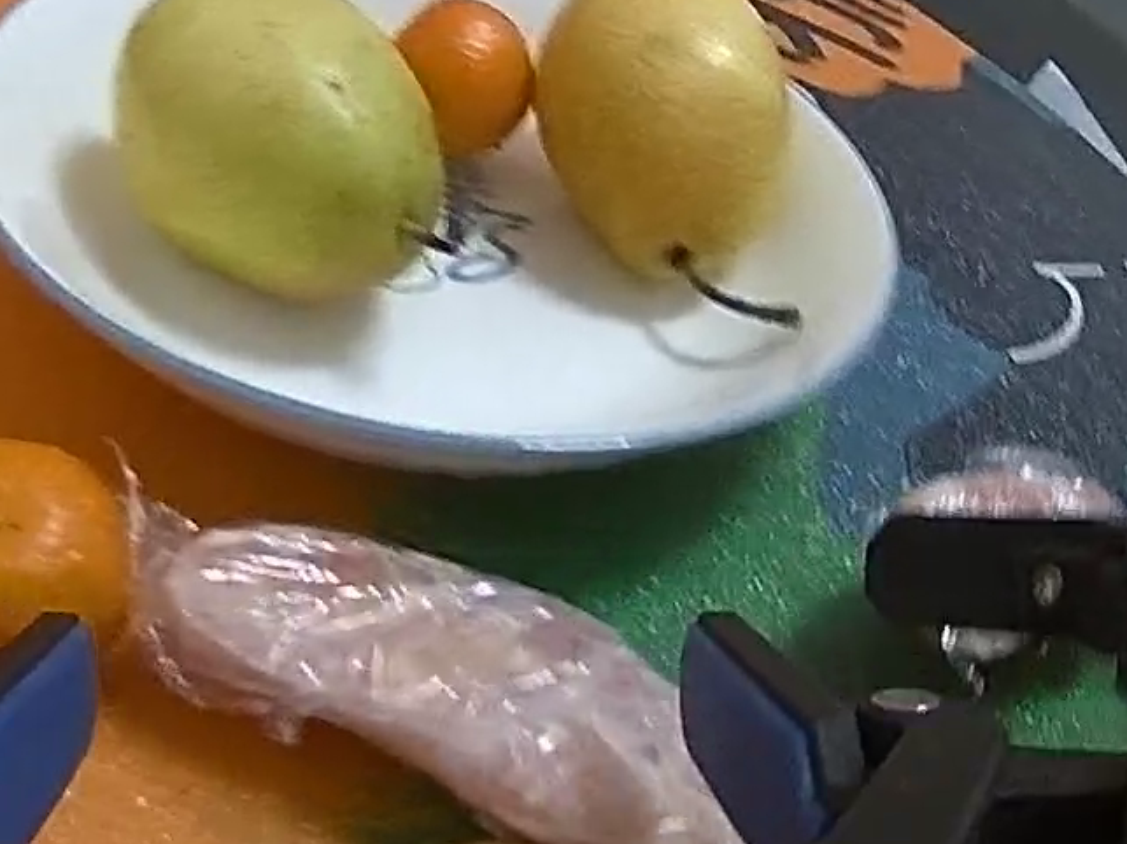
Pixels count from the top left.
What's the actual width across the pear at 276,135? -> Roughly 7.3 cm.
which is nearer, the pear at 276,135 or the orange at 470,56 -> That's the pear.
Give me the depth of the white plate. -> That's 27.7 cm.
